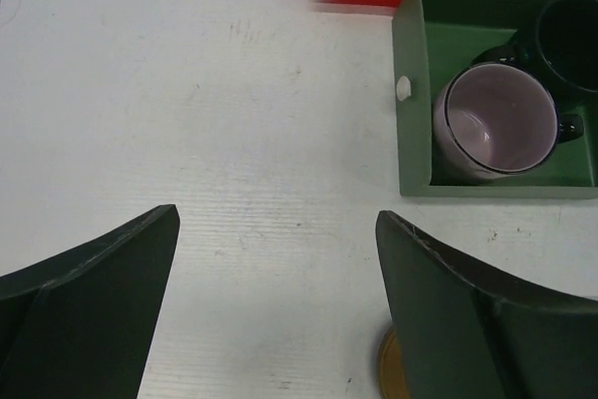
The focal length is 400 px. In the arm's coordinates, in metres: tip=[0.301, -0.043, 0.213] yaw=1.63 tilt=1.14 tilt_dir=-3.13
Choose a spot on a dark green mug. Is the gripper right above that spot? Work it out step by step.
Dark green mug: at (566, 46)
Going straight down, the gripper lands at: (264, 250)
Offset right in the picture ≈ 0.260 m
Offset up in the picture ≈ 0.176 m
Picture right, in the arm's axes = (cos(yaw), sin(yaw)) = (cos(1.63), sin(1.63)) = (-0.059, 0.998)
Picture up, in the arm's axes = (-sin(yaw), cos(yaw)) = (-0.998, -0.059)
Move = offset right × picture right + offset up × picture up = 0.260 × (-0.059, 0.998) + 0.176 × (-0.998, -0.059) = (-0.191, 0.249) m
Target = tip + move = (0.301, -0.043) + (-0.191, 0.249) = (0.110, 0.206) m
Distance to move = √((-0.191)² + 0.249²) = 0.314 m
Lined up (within 0.02 m)? 0.314 ≥ 0.02, so no
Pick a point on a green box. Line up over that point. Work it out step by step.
Green box: at (446, 21)
Going straight down, the gripper lands at: (264, 250)
Offset right in the picture ≈ 0.177 m
Offset up in the picture ≈ 0.226 m
Picture right, in the arm's axes = (cos(yaw), sin(yaw)) = (cos(1.63), sin(1.63)) = (-0.059, 0.998)
Picture up, in the arm's axes = (-sin(yaw), cos(yaw)) = (-0.998, -0.059)
Move = offset right × picture right + offset up × picture up = 0.177 × (-0.059, 0.998) + 0.226 × (-0.998, -0.059) = (-0.236, 0.163) m
Target = tip + move = (0.301, -0.043) + (-0.236, 0.163) = (0.065, 0.120) m
Distance to move = √((-0.236)² + 0.163²) = 0.287 m
Lined up already (within 0.02 m)? 0.287 ≥ 0.02, so no
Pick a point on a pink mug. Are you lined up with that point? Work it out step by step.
Pink mug: at (498, 126)
Going straight down, the gripper lands at: (264, 250)
Offset right in the picture ≈ 0.207 m
Offset up in the picture ≈ 0.109 m
Picture right, in the arm's axes = (cos(yaw), sin(yaw)) = (cos(1.63), sin(1.63)) = (-0.059, 0.998)
Picture up, in the arm's axes = (-sin(yaw), cos(yaw)) = (-0.998, -0.059)
Move = offset right × picture right + offset up × picture up = 0.207 × (-0.059, 0.998) + 0.109 × (-0.998, -0.059) = (-0.121, 0.200) m
Target = tip + move = (0.301, -0.043) + (-0.121, 0.200) = (0.180, 0.157) m
Distance to move = √((-0.121)² + 0.200²) = 0.234 m
Lined up (within 0.02 m)? 0.234 ≥ 0.02, so no
